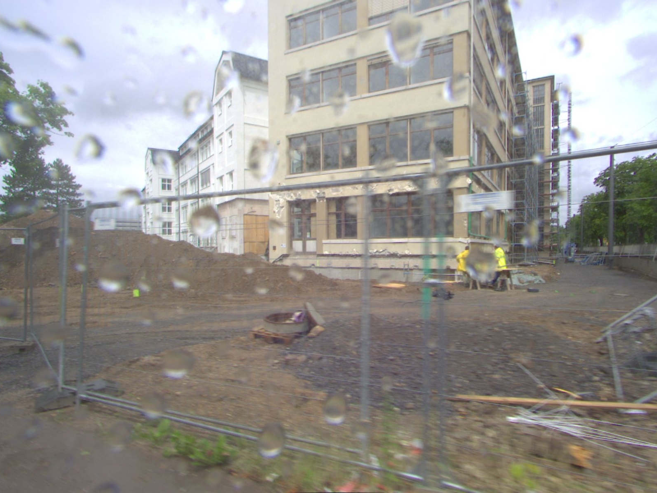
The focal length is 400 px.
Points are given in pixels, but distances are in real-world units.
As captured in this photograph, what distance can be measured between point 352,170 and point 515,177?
2971cm

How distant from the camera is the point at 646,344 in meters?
5.92

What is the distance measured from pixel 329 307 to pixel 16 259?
15.3 metres

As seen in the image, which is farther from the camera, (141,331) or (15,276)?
(15,276)

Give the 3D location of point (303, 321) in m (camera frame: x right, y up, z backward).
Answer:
(-0.43, -1.25, -6.91)

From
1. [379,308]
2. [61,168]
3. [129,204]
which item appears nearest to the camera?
[129,204]

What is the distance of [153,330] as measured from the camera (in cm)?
830

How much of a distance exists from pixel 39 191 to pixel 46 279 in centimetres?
6642

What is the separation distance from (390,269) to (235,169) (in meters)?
21.4

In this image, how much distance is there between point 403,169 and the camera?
23212 mm

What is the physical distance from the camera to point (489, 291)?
15153 millimetres

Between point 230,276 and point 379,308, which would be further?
point 230,276

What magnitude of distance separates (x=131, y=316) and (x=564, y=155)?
10.1m

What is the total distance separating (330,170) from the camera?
25797mm

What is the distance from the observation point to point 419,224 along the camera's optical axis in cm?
3469

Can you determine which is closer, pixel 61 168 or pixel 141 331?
pixel 141 331

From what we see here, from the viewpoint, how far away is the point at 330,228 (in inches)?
1025

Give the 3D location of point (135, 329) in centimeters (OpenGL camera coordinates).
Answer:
(-395, -164, -830)

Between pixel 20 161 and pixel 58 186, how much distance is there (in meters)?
60.7

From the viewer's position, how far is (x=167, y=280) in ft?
55.2

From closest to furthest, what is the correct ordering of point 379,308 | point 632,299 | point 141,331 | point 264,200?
point 141,331 → point 379,308 → point 632,299 → point 264,200

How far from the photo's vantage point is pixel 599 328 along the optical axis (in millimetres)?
7667

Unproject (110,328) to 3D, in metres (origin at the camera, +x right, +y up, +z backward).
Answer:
(-4.58, -1.65, -8.55)
